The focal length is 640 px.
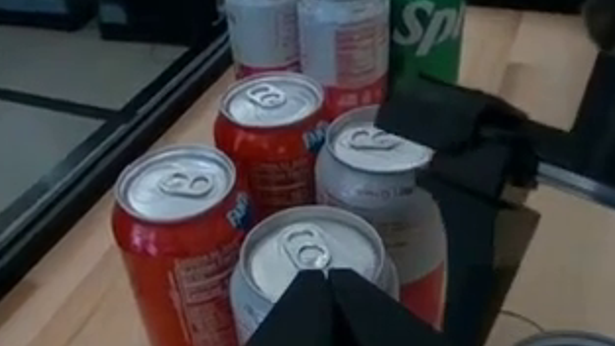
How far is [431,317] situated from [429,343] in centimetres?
28.3

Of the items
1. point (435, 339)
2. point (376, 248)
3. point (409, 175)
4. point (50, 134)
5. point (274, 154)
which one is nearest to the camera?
point (435, 339)

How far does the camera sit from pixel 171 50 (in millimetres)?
2616

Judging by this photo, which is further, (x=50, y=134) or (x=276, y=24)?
(x=50, y=134)

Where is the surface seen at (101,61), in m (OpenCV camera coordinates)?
(-0.849, -0.457, 2.571)

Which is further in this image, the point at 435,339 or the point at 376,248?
the point at 376,248

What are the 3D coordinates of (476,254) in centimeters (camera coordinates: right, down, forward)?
(5.1, 2.5, 19.6)

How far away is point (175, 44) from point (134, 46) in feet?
0.573

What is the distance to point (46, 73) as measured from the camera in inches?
99.23

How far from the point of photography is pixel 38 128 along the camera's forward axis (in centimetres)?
218.8

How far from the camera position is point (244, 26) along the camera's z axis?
47.9cm

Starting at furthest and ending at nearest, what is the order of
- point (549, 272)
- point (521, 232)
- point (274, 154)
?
1. point (549, 272)
2. point (274, 154)
3. point (521, 232)

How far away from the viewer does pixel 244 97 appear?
338mm

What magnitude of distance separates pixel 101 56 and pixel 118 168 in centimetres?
228.3

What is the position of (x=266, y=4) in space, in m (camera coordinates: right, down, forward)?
(-0.031, -0.122, 0.464)

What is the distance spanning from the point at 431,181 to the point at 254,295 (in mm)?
77

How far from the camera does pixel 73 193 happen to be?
1.486 feet

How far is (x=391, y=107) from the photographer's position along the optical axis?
203 mm

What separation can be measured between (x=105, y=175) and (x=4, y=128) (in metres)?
1.965

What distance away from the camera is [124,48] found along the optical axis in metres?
2.660

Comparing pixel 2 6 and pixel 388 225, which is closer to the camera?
pixel 388 225

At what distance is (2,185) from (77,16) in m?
1.248

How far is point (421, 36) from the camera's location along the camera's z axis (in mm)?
479
